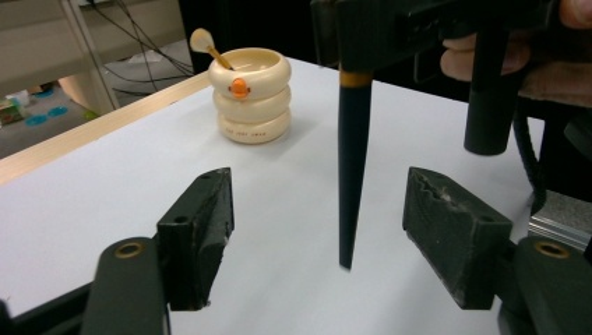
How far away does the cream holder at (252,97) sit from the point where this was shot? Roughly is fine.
0.36 m

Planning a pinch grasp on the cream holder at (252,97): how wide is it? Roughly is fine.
0.10 m

